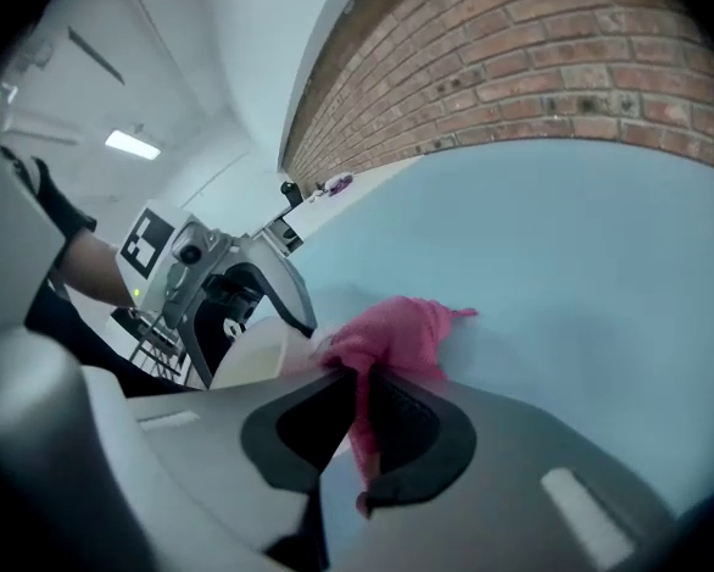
From where the picture was taken, pixel 210,251 is about 12.7 centimeters away.
Pixel 250,122 appears at a camera distance of 165.7 centimeters.
Of the pair pixel 346,337 and pixel 444,122, the one farther out is pixel 444,122.
The camera is separated from pixel 483,300 by 14.0 centimeters.
Checking pixel 332,309 against the pink cloth at 391,343, the one with less depth is the pink cloth at 391,343.
From the lens, pixel 283,232 is about 320.0 centimeters away.
